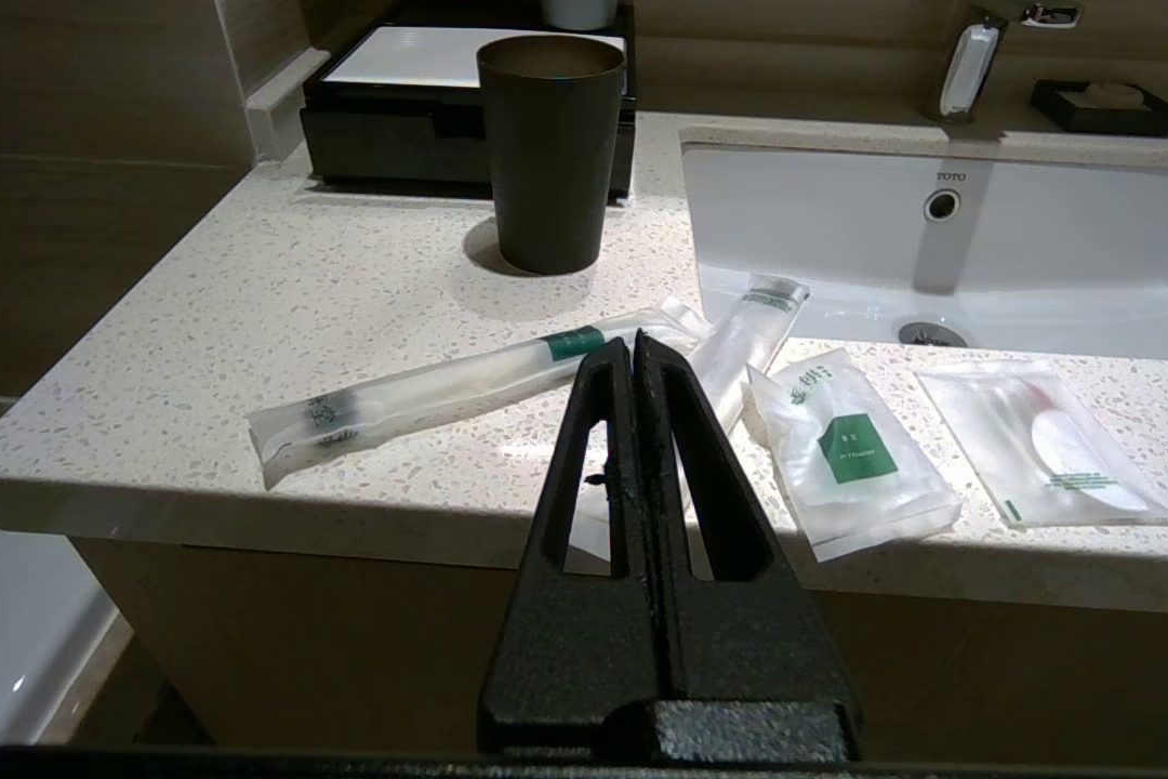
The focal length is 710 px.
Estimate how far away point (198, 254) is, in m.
0.419
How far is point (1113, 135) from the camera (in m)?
0.613
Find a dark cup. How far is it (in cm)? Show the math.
Position in the image: (536, 203)
Edge pixels: (490, 156), (612, 152)
Size in the image = √((612 - 490)² + (156 - 152)²) = 122 px
Actual size ≈ 6.4 cm
Distance = focal length × actual size / size in the image = 710 × 6.4 / 122 = 37.2 cm
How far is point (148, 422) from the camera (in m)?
0.314
